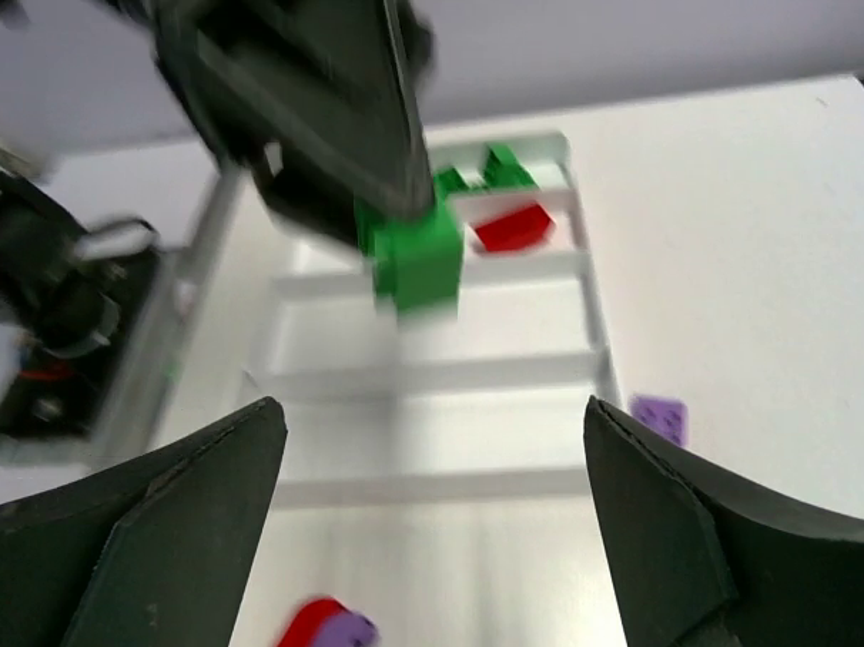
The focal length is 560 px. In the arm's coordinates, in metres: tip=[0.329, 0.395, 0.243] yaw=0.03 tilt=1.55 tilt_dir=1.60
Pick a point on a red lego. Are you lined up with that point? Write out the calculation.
Red lego: pixel (521, 228)
Spot straight below the gripper: (479, 612)
Offset right in the image: about 0.042 m
Offset up in the image: about 0.295 m
Image right, in the arm's axes = (cos(yaw), sin(yaw)) = (cos(0.03), sin(0.03)) = (1.000, 0.030)
Image up, in the arm's axes = (-sin(yaw), cos(yaw)) = (-0.030, 1.000)
Move = offset right * image right + offset up * image up = 0.042 * (1.000, 0.030) + 0.295 * (-0.030, 1.000) = (0.033, 0.296) m
New position = tip + move = (0.329, 0.395) + (0.033, 0.296) = (0.362, 0.691) m
Distance to move = sqrt(0.033^2 + 0.296^2) = 0.298 m
Lined up (within 0.02 m)? 0.298 >= 0.02, so no
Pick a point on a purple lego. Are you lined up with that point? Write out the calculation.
Purple lego: pixel (663, 413)
Spot straight below the gripper: (479, 612)
Offset right in the image: about 0.123 m
Offset up in the image: about 0.113 m
Image right, in the arm's axes = (cos(yaw), sin(yaw)) = (cos(0.03), sin(0.03)) = (1.000, 0.030)
Image up, in the arm's axes = (-sin(yaw), cos(yaw)) = (-0.030, 1.000)
Move = offset right * image right + offset up * image up = 0.123 * (1.000, 0.030) + 0.113 * (-0.030, 1.000) = (0.120, 0.117) m
New position = tip + move = (0.329, 0.395) + (0.120, 0.117) = (0.449, 0.512) m
Distance to move = sqrt(0.120^2 + 0.117^2) = 0.168 m
Lined up (within 0.02 m)? 0.168 >= 0.02, so no
